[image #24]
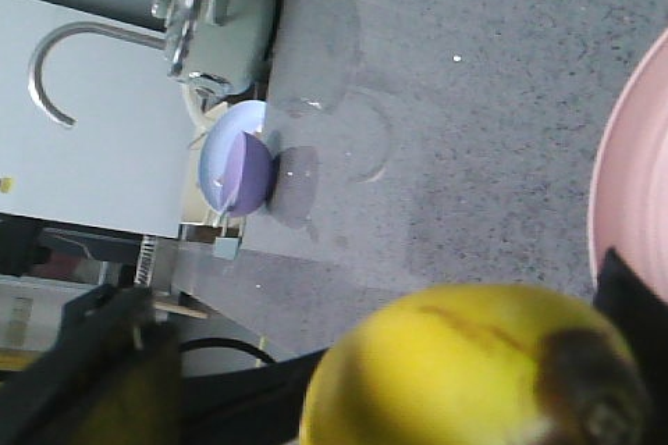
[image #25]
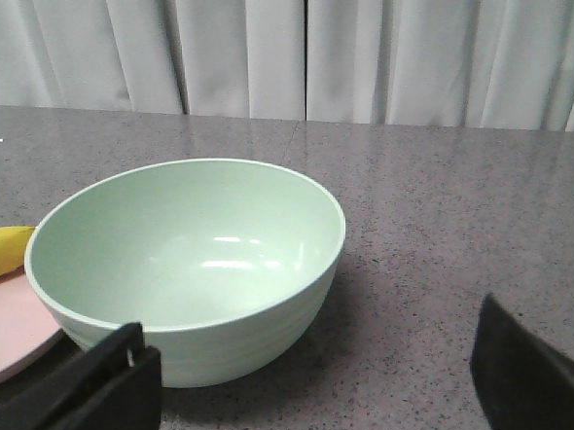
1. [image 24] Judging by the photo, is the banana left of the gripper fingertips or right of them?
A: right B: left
A
